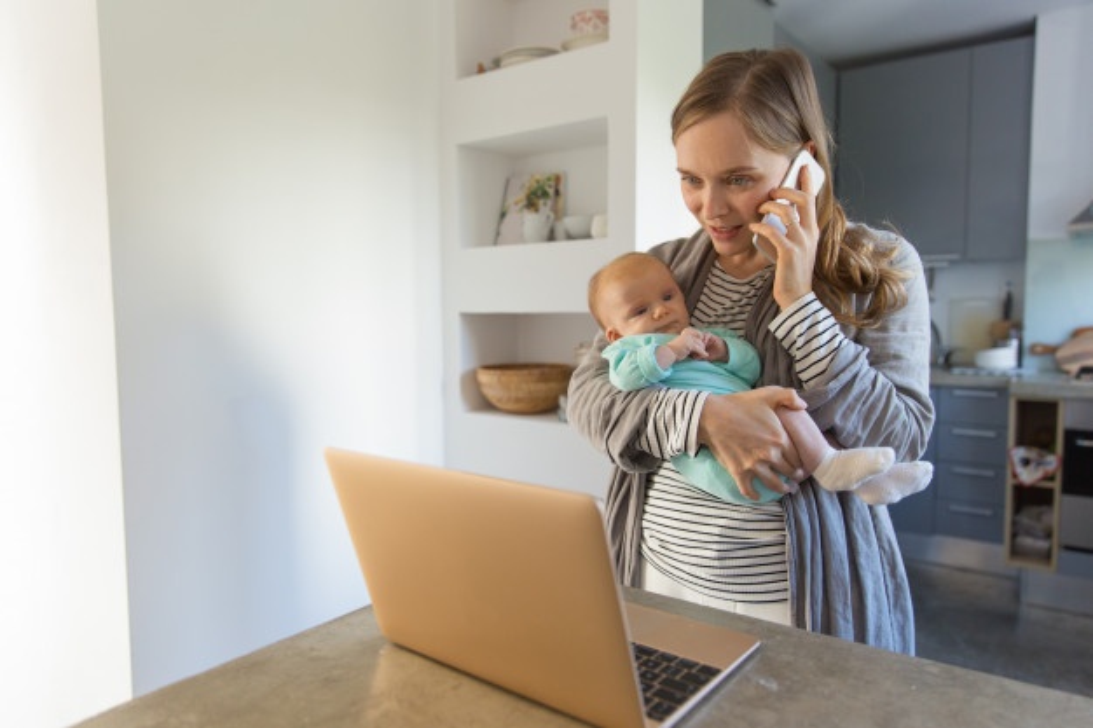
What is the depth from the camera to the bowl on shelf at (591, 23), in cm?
221.5
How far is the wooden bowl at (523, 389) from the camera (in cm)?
243.9
